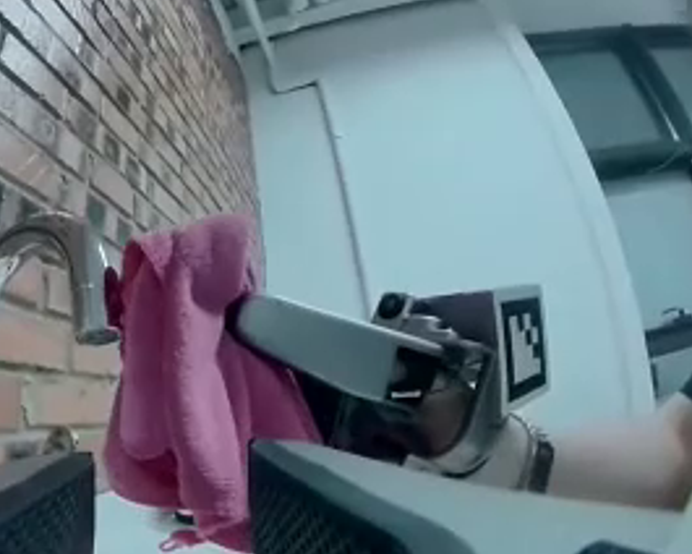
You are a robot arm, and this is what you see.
1. How much extra distance from the camera does pixel (58, 71) have compared with the cloth at pixel (181, 380)? A rough figure will do.
227 mm
2. What's the distance to pixel (16, 87) from the camera position? A rough figure will do.
288 mm
3. pixel (113, 249) or pixel (353, 312) nearer to camera
Pixel (113, 249)
4. Find the distance between pixel (108, 48) and the camera. A rough figure will do.
499 mm
5. How much is the distance from pixel (58, 71) to the cloth at pixel (181, 380)? A rough figure will do.
472 mm
6. Does the gap between the lens and pixel (257, 14) exceed 3000 mm? Write 1 for yes and 0 for no.
0
7. Guess how far pixel (265, 145) is from the lens. A rough figure will do.
1809 mm
